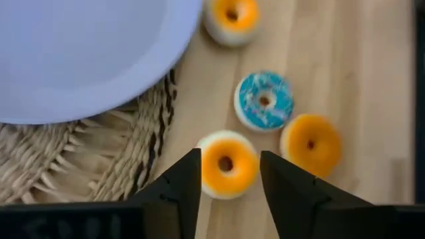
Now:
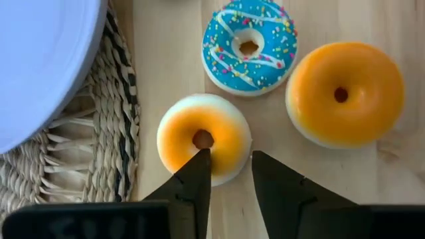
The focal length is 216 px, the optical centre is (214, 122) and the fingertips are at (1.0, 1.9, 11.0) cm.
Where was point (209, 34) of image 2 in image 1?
[247, 86]
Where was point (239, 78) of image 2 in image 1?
[259, 119]
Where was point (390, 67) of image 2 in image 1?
[334, 134]
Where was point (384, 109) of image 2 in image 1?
[331, 158]
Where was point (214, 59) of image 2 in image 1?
[247, 102]
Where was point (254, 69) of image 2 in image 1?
[269, 115]
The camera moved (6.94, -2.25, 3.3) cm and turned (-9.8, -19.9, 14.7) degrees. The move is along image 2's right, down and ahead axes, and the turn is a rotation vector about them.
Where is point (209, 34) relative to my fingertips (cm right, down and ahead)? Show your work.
Same point in image 1: (247, 86)
Lens distortion: small
Corrected for the turn = (247, 86) rotated by (9.8, 19.9, -14.7) degrees = (317, 20)
Shift in x = 317 − 209 = 108 px
Pixels from centre = 317 − 214 = 103 px
Depth = (focal length × move right − pixels from centre × move ahead) / shift = (216 × 6.94 − 103 × 3.3) / 108 = (1499.04 − 339.9) / 108 = 1159.14 / 108 = 10.7 cm
Right of the camera = (x − centre x) × depth / focal length = (209 − 214) × 10.7 / 216 = -0.2 cm
Down from the camera = (y − centre y) × depth / focal length = (34 − 122) × 10.7 / 216 = -4.4 cm
Offset = (right, down, depth) − fingertips = (-0.2, -4.4, 10.7) − (1.0, 1.9, 11.0) = (-1.2, -6.3, -0.3) cm
Would the fingertips close on that exact spot? no
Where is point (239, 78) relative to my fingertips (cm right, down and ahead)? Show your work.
Same point in image 1: (259, 119)
Lens distortion: small
Corrected for the turn = (259, 119) rotated by (9.8, 19.9, -14.7) degrees = (341, 54)
Shift in x = 341 − 239 = 102 px
Pixels from centre = 341 − 214 = 127 px
Depth = (focal length × move right − pixels from centre × move ahead) / shift = (216 × 6.94 − 127 × 3.3) / 102 = (1499.04 − 419.1) / 102 = 1079.94 / 102 = 10.6 cm
Right of the camera = (x − centre x) × depth / focal length = (239 − 214) × 10.6 / 216 = 1.2 cm
Down from the camera = (y − centre y) × depth / focal length = (78 − 122) × 10.6 / 216 = -2.2 cm
Offset = (right, down, depth) − fingertips = (1.2, -2.2, 10.6) − (1.0, 1.9, 11.0) = (0.2, -4.1, -0.4) cm
Would the fingertips close on that exact spot? no
